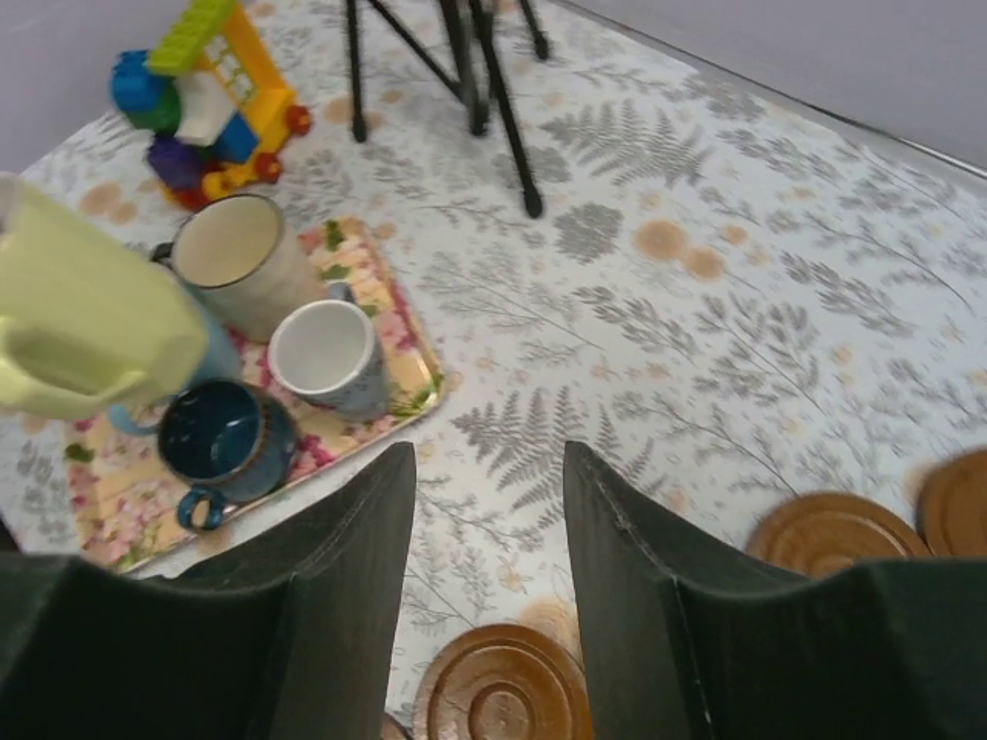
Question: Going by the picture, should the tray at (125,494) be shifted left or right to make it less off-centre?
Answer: Right

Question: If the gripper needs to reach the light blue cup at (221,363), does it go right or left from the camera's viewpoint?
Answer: Left

